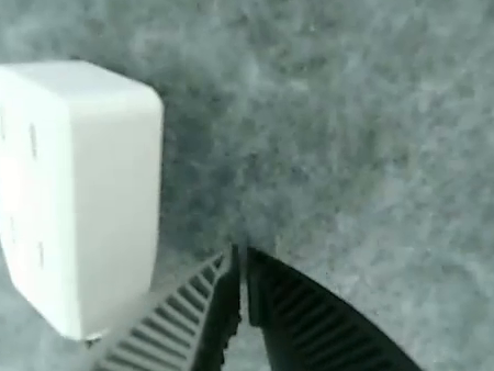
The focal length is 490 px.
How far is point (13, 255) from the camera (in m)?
0.103
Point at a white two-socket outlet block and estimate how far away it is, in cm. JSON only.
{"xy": [75, 127], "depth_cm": 7.9}
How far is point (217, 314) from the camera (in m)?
0.101
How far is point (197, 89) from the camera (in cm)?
10.6
